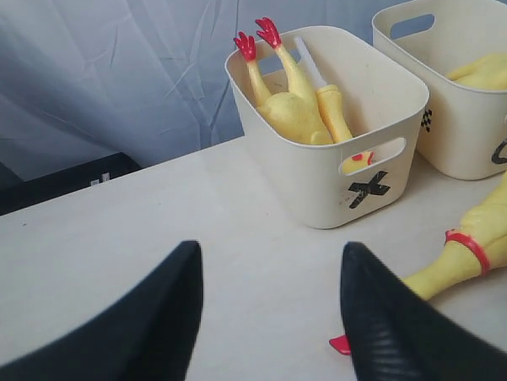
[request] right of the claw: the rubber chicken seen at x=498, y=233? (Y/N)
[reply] Y
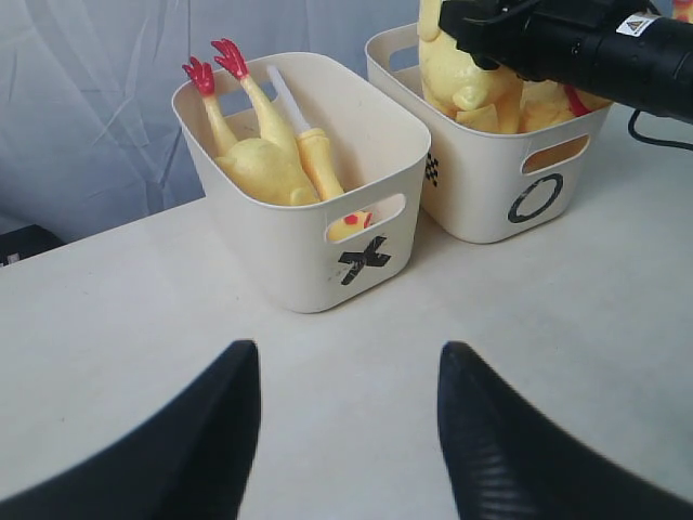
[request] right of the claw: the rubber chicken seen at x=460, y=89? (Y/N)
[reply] Y
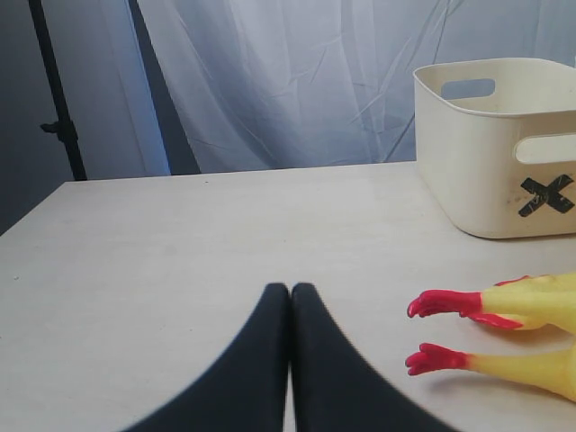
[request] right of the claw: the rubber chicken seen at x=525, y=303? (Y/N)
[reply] Y
